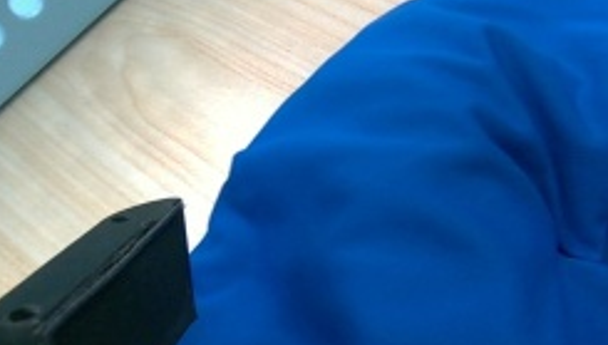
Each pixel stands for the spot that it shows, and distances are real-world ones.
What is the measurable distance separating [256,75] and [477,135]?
86 mm

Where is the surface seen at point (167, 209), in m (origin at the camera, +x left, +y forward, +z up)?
(0.021, 0.087, -0.006)

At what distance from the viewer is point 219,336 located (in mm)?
112

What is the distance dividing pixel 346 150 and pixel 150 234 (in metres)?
0.043

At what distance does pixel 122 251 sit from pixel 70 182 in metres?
0.098

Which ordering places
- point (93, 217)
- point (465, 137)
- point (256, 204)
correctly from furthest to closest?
1. point (93, 217)
2. point (256, 204)
3. point (465, 137)

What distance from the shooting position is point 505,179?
0.333 ft

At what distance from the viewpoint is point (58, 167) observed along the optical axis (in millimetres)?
167

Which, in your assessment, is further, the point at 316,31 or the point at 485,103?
the point at 316,31

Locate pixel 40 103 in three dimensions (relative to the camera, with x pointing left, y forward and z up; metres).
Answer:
(0.081, 0.181, 0.022)

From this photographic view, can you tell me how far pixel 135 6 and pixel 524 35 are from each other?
5.23 inches

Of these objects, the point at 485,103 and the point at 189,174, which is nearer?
the point at 485,103

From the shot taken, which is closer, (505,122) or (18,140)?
(505,122)

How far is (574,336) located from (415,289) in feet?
0.105

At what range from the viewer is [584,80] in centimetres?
11.9

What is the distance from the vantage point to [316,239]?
10.5 cm

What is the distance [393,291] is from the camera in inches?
3.63

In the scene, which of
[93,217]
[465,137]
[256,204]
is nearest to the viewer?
[465,137]

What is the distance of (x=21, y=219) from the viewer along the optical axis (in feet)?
0.527

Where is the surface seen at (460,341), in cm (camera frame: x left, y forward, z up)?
(-2.6, 8.6, -2.8)

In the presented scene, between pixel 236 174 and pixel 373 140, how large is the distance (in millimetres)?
37

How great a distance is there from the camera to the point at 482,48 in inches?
4.57

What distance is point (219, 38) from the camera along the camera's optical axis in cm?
18.1
